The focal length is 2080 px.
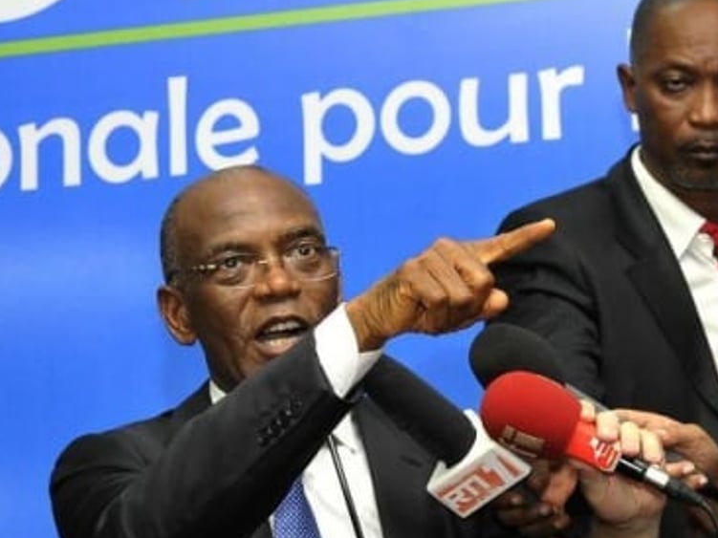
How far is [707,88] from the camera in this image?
3.25 meters

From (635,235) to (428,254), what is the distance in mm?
970

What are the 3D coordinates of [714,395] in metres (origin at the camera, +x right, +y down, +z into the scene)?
(0.54, 0.19, 3.12)

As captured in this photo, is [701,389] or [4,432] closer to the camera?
[701,389]

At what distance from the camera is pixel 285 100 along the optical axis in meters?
4.17

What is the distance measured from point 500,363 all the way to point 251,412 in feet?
1.01

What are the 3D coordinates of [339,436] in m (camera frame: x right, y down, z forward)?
(-0.03, 0.24, 2.97)

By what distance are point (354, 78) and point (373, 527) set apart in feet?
4.79

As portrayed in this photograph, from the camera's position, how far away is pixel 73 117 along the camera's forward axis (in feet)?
14.2

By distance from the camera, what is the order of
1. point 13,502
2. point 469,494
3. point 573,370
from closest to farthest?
1. point 469,494
2. point 573,370
3. point 13,502

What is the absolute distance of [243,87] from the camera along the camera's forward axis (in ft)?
13.8

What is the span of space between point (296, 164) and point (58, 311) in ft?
1.96

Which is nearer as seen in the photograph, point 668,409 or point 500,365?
point 500,365

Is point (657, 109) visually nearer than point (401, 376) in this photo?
No

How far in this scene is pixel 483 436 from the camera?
245cm

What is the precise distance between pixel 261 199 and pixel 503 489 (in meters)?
0.76

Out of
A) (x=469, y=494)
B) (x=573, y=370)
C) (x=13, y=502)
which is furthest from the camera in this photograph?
(x=13, y=502)

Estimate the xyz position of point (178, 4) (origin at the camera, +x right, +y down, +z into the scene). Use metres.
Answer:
(-0.37, -0.54, 4.29)

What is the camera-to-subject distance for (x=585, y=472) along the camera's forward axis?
2660 mm

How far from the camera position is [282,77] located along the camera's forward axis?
419 centimetres

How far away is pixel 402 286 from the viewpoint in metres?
2.34

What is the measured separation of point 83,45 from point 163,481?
6.41ft

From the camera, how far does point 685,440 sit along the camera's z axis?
8.86ft
